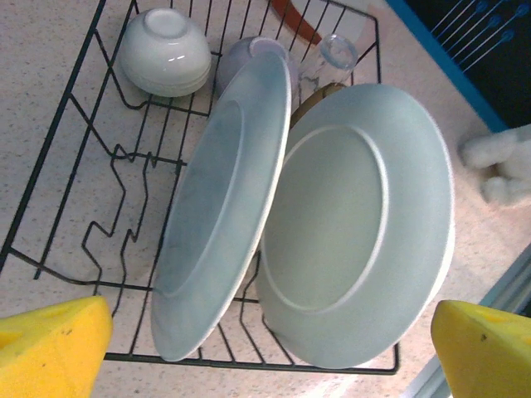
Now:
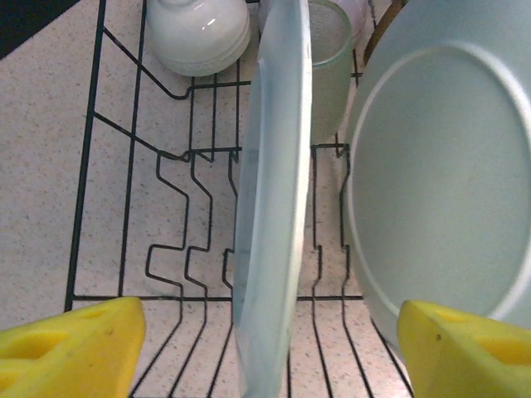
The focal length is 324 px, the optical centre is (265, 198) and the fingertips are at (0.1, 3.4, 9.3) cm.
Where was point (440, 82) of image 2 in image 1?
[340, 148]
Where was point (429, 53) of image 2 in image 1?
[336, 129]
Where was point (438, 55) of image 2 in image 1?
[341, 131]
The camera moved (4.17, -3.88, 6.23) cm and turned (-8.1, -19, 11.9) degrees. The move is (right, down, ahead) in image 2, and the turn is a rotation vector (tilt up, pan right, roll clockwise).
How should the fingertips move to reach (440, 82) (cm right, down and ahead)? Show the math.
In image 1: (340, 148)
Lens distortion: small
With the camera's turn undone = (340, 148) rotated by (8.1, 19, -11.9) degrees = (452, 59)
Parallax in y = 59 − 82 = -23 px
Pixels from centre = 59 − 198 = -139 px
Depth = (focal length × move down − pixels from centre × move ahead) ÷ parallax = (324 × (-3.88) − (-139) × 6.23) ÷ (-23) = (-1257.12 − (-865.97)) ÷ (-23) = -391.15 ÷ (-23) = 17.0 cm
Right of the camera = (x − centre x) × depth ÷ focal length = (440 − 265) × 17.0 ÷ 324 = 9.2 cm
Down from the camera = (y − centre y) × depth ÷ focal length = (82 − 198) × 17.0 ÷ 324 = -6.1 cm
From the fingertips = (right, down, depth) − fingertips = (9.2, -6.1, 17.0) − (0.1, 3.4, 9.3) = (9.1, -9.5, 7.7) cm
Would the fingertips close on that exact spot? no
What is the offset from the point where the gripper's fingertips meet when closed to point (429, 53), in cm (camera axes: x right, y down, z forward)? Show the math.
In image 1: (336, 129)
Lens distortion: small, but the parallax is too slight for a reliable depth
Depth by eye ≈ 17.7 cm
Right of the camera ≈ 9.1 cm
Down from the camera ≈ -8.0 cm
From the fingertips = (right, down, depth) − fingertips = (9.1, -8.0, 17.7) − (0.1, 3.4, 9.3) = (9.0, -11.4, 8.4) cm
Would the fingertips close on that exact spot? no
